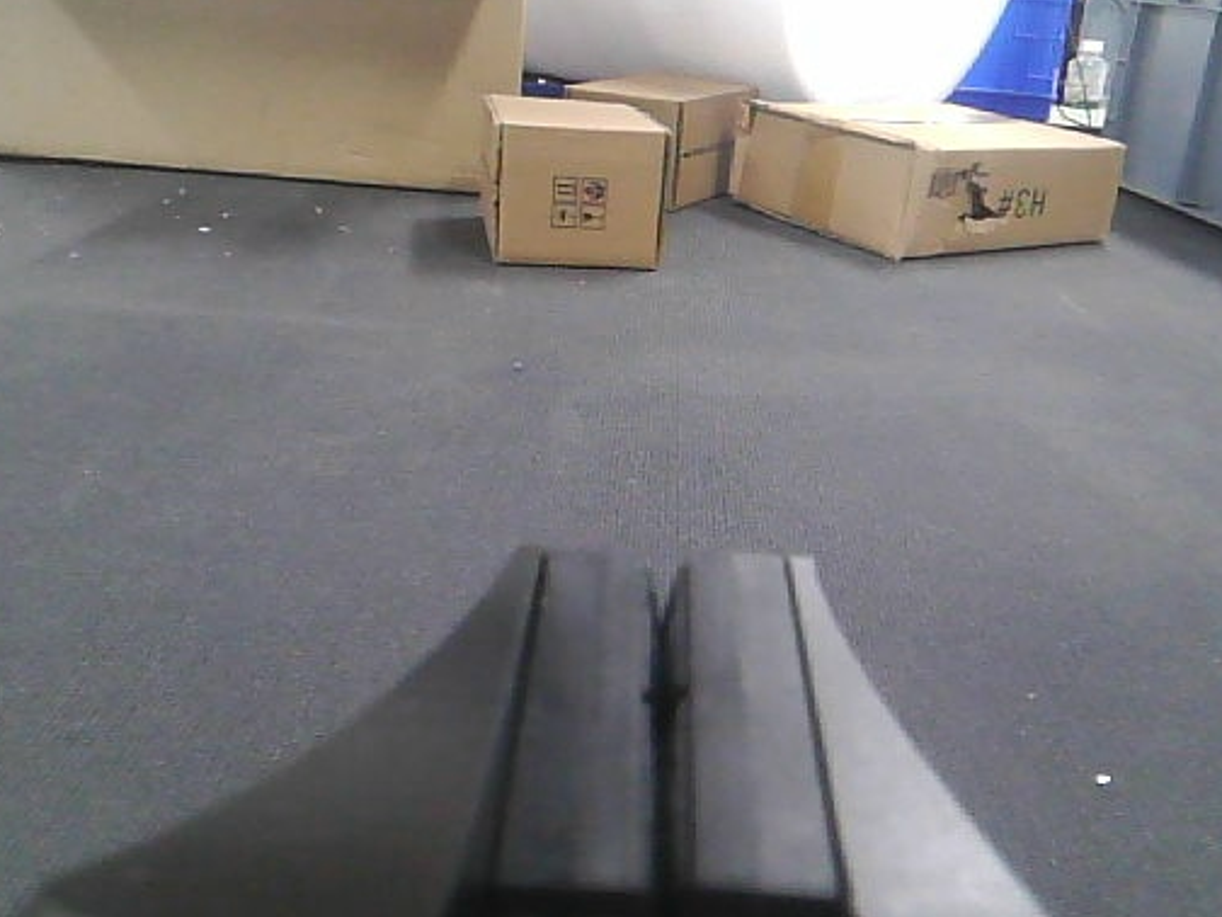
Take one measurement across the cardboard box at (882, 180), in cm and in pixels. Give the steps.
True span ≈ 31.2 cm
Edge pixels: (735, 179), (1116, 184)
Apparent span = √((1116 - 735)² + (184 - 179)²) = 381 px
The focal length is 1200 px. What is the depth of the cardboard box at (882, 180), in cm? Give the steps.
Distance = focal length × true span / apparent span = 1200 × 31.2 / 381 = 98.3 cm
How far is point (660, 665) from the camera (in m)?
0.098
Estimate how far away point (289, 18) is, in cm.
92.8
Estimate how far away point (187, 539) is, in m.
0.421
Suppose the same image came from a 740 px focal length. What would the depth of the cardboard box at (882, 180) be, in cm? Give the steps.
Distance = focal length × true span / apparent span = 740 × 31.2 / 381 = 60.6 cm
